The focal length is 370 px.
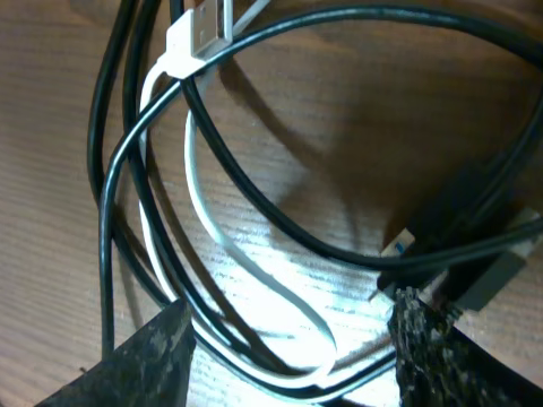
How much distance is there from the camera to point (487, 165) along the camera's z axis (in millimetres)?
103

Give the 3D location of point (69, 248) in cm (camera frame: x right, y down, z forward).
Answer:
(-8.5, 1.9, 15.7)

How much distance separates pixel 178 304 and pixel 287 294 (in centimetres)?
5.0

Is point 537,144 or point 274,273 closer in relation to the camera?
point 537,144

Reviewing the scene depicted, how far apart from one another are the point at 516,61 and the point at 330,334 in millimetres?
101

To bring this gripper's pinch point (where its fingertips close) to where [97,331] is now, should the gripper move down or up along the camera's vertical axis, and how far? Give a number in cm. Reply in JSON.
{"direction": "down", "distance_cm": 2.1}

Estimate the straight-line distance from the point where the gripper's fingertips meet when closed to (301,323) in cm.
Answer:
3.8

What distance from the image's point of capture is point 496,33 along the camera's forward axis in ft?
0.313

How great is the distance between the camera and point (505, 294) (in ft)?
0.357

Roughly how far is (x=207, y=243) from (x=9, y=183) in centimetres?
9.5

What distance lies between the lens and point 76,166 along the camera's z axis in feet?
0.487

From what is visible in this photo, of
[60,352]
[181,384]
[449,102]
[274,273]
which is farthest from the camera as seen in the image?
[60,352]

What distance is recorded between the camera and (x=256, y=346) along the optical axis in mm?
138

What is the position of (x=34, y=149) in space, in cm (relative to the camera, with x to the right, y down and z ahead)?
(-9.7, -2.2, 15.3)

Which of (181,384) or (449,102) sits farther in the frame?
(449,102)

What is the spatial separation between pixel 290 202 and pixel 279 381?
0.066m

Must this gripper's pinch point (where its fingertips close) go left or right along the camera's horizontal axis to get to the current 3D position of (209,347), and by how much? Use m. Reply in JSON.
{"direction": "left", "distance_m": 0.026}

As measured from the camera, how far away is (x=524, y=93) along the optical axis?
9.9 cm

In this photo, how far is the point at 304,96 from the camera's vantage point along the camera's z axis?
117 mm

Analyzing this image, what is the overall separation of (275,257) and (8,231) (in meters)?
0.123

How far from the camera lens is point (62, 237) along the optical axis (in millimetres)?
157

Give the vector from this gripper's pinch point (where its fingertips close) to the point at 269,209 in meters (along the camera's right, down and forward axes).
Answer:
(-0.004, -0.033, 0.017)

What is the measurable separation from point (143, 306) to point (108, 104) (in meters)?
0.080

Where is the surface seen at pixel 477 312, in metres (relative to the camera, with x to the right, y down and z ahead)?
(0.065, 0.034, 0.112)

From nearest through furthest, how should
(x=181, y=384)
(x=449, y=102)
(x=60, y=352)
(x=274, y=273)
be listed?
(x=181, y=384) → (x=449, y=102) → (x=274, y=273) → (x=60, y=352)

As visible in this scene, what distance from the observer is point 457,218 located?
0.104m

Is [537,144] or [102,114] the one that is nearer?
[537,144]
